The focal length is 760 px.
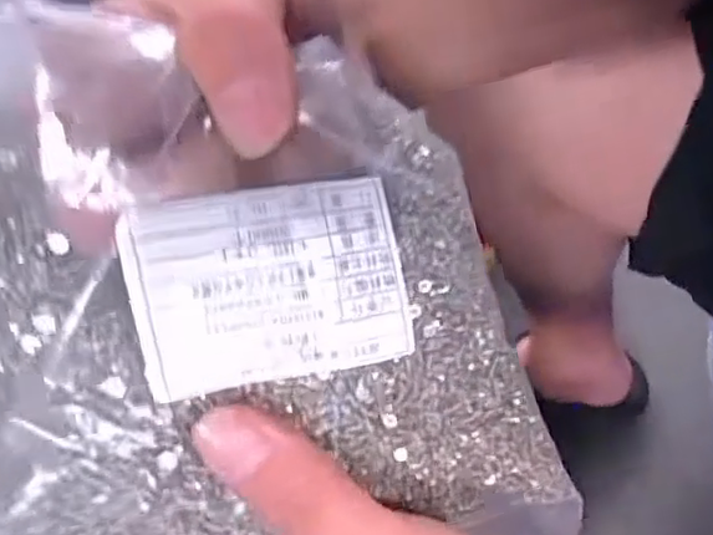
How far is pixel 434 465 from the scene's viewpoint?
0.23 metres

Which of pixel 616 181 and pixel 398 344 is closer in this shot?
pixel 398 344

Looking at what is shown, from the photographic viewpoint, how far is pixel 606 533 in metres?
0.73

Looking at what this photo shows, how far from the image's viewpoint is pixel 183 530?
20.7 cm

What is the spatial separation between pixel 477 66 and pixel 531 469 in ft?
0.53

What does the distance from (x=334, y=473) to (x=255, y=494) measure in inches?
0.84

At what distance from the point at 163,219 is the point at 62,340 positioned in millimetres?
41

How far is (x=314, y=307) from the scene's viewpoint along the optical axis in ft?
0.67

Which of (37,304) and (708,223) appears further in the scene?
(708,223)

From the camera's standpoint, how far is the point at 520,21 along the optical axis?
0.32 metres

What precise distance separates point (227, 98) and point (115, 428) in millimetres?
87

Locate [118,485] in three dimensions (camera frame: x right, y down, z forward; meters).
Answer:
(-0.058, 0.056, 0.199)

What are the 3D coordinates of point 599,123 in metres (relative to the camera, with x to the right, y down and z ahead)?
(0.129, -0.075, 0.390)

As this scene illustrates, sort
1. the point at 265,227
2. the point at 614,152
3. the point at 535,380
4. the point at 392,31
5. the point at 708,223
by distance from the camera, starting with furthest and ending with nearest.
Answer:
the point at 535,380 → the point at 708,223 → the point at 614,152 → the point at 392,31 → the point at 265,227

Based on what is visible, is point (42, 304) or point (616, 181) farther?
point (616, 181)

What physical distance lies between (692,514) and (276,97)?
2.352 ft

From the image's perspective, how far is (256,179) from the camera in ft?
0.65

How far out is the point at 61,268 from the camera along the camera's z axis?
0.655ft

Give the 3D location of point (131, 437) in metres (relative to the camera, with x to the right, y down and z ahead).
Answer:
(-0.055, 0.044, 0.201)

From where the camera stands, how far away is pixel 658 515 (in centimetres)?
73.2

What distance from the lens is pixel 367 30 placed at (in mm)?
271

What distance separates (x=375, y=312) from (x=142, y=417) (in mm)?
65

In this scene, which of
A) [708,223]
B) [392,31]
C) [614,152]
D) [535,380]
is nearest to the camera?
[392,31]
